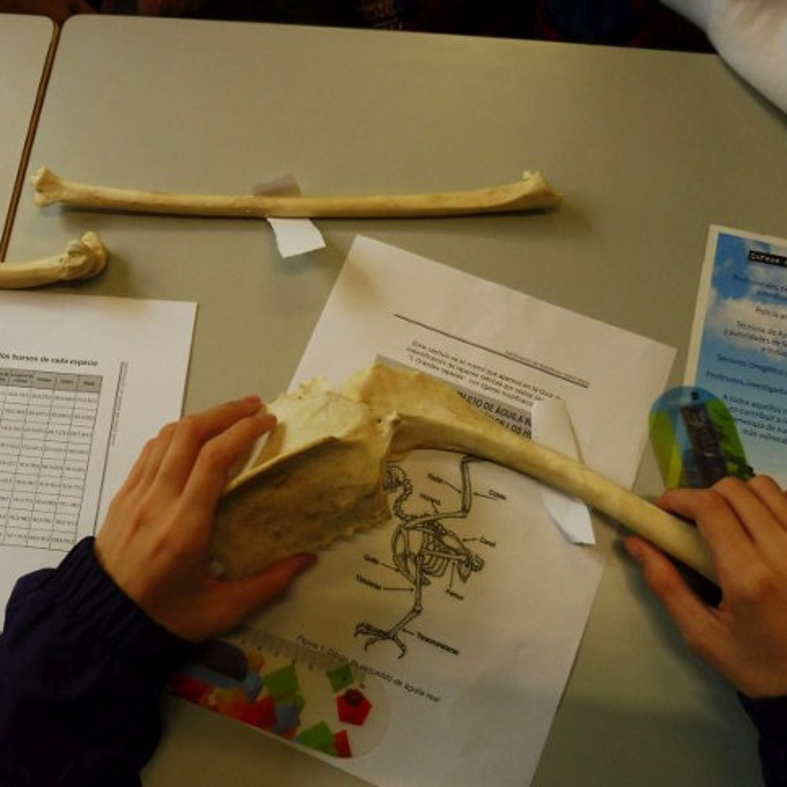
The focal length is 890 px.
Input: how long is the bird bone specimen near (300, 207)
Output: Best guess, 13.2 inches.
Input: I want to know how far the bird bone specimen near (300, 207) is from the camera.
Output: I'd say 22.7 inches.
